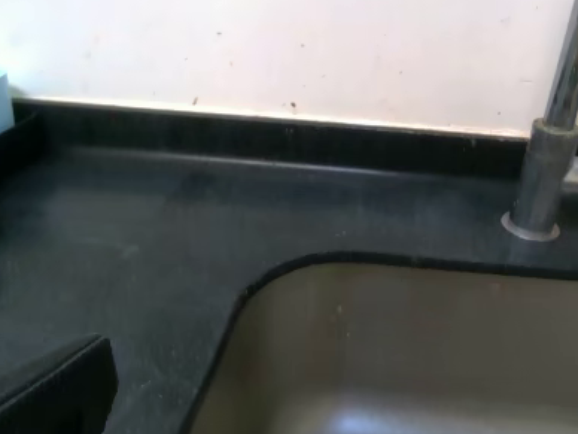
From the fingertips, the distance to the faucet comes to 33.3 centimeters.
